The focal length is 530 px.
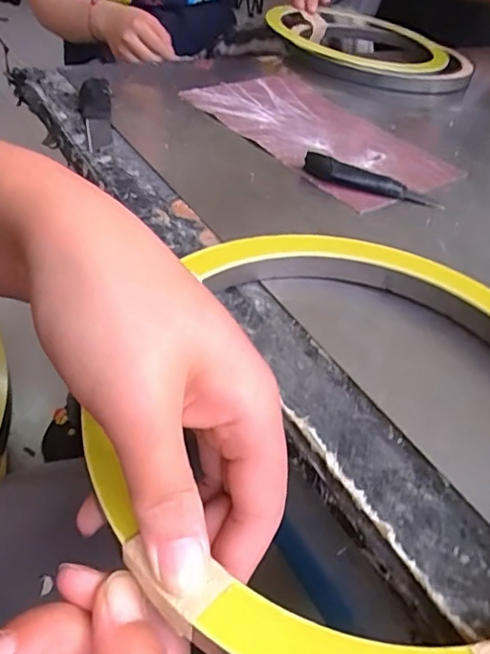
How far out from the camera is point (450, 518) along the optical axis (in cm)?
20.7

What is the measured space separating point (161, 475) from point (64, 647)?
2.20 inches

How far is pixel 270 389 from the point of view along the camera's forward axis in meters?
0.171

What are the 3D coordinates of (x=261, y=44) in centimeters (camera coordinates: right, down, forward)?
(2.6, -44.7, 85.4)

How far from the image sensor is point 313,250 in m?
0.298

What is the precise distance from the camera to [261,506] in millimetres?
174

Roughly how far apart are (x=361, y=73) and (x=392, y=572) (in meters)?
0.520

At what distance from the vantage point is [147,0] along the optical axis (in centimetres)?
87.4

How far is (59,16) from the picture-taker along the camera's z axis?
0.899 meters

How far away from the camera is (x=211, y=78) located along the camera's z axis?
0.514m

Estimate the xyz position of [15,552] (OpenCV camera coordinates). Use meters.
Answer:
(-0.164, 0.161, 0.375)

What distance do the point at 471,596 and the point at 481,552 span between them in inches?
0.71

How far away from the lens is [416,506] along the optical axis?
0.687 ft

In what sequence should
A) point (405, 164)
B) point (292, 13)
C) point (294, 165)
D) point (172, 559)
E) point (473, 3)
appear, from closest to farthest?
point (172, 559)
point (294, 165)
point (405, 164)
point (292, 13)
point (473, 3)

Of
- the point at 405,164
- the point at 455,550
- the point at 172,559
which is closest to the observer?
the point at 172,559

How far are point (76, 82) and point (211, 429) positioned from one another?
16.29 inches

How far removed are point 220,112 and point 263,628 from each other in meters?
0.413

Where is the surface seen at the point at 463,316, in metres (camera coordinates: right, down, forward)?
(0.117, -0.005, 0.291)

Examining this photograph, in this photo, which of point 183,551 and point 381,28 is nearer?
point 183,551

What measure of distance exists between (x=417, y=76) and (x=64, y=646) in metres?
0.613

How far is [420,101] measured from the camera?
22.96 inches

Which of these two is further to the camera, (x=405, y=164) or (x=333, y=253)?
(x=405, y=164)

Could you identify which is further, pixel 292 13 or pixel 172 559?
pixel 292 13
